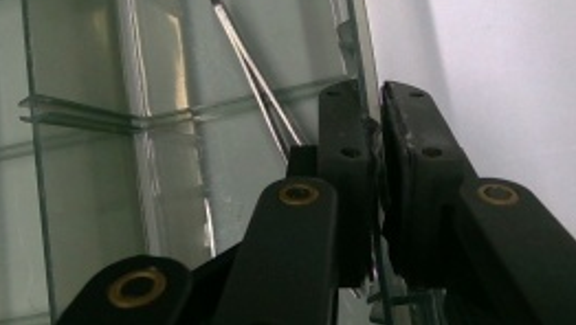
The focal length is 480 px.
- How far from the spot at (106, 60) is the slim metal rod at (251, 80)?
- 0.039m
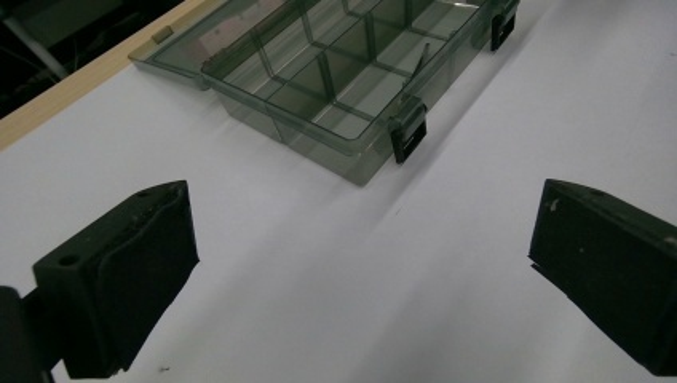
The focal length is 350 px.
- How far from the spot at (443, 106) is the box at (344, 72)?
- 0.071m
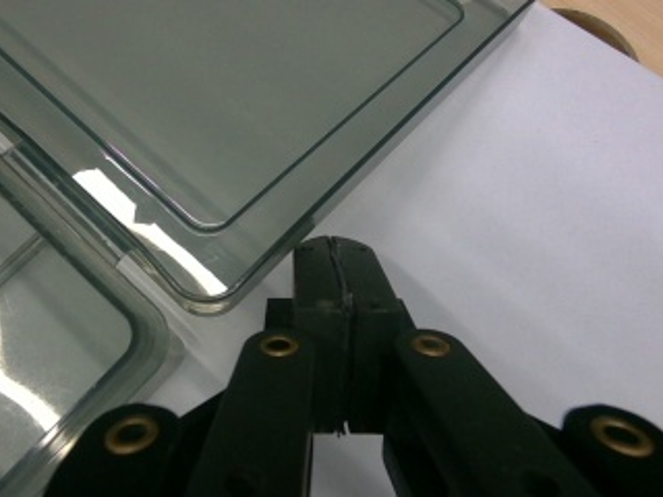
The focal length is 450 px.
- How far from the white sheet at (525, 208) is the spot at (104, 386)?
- 0.117m
